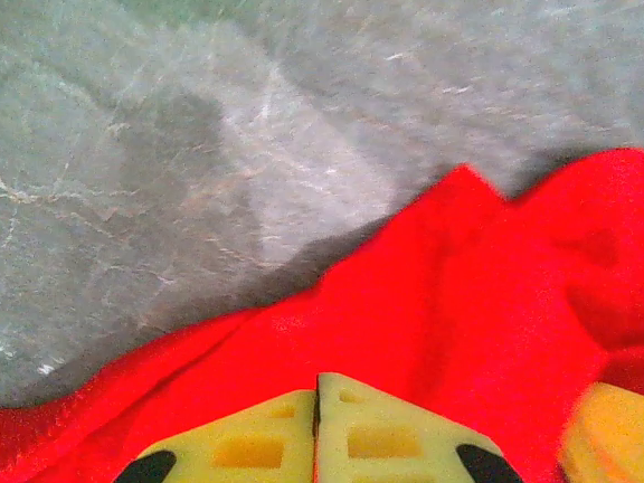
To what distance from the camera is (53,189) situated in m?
0.119

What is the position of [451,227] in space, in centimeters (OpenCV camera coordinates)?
(4.3, -0.5, 14.8)

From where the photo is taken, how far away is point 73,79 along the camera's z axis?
115 millimetres

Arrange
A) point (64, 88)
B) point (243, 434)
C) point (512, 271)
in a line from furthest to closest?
point (512, 271) > point (64, 88) > point (243, 434)

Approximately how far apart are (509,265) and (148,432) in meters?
0.118

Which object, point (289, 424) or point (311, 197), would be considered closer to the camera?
point (289, 424)

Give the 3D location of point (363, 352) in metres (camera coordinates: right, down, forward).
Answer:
(0.013, 0.034, 0.136)

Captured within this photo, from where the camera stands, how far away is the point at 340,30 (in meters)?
0.135

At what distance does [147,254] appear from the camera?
5.17 inches

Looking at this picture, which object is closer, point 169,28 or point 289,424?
point 289,424

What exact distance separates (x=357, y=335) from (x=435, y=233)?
0.144 feet

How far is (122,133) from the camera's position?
0.122 metres

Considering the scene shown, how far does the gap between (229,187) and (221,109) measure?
23 millimetres

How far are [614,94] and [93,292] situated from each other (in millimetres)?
203

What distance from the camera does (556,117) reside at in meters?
0.168

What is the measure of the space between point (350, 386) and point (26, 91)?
0.111 meters

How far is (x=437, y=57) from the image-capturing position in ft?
0.482

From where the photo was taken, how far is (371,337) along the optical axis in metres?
0.138

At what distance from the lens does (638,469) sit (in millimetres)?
131

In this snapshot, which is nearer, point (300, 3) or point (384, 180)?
point (300, 3)

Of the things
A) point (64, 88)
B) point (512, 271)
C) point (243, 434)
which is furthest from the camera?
point (512, 271)

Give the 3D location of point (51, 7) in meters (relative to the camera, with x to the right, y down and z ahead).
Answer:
(-0.070, -0.060, 0.110)

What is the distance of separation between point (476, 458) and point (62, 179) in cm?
12.0
